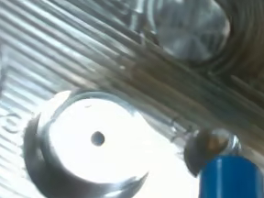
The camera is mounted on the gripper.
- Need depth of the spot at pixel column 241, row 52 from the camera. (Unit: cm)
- 16.5 cm
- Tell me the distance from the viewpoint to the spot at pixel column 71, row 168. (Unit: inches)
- 7.1 in
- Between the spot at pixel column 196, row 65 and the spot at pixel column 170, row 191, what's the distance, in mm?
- 41 mm
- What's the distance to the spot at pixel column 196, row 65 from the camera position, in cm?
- 16.6 cm
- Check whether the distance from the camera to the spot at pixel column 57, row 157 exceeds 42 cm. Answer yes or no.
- no
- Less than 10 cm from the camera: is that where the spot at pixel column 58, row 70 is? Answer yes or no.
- no
